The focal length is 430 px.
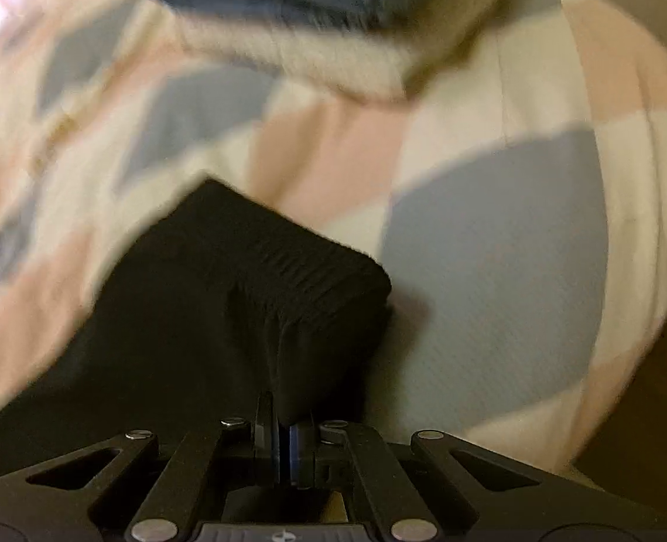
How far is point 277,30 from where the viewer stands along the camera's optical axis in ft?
0.93

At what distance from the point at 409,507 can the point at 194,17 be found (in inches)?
15.60

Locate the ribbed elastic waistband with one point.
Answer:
(313,270)

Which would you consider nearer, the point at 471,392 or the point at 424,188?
the point at 471,392

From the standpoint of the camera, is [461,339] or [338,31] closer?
[461,339]

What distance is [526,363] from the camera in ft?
0.57

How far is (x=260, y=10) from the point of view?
276mm

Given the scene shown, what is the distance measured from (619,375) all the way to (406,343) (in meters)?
0.12

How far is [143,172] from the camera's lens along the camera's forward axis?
309 millimetres

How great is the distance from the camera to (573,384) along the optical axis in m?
0.17

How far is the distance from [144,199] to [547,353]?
10.86 inches

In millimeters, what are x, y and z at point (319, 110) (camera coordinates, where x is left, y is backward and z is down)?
(8, -299, -115)

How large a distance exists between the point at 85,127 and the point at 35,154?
0.09 metres

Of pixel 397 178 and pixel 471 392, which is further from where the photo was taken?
pixel 397 178

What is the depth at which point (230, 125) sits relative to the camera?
307mm

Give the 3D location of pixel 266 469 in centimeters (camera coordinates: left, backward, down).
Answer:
(1.5, -9.2, 4.5)

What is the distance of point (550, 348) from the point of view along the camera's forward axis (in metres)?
0.17

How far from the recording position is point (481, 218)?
202 millimetres
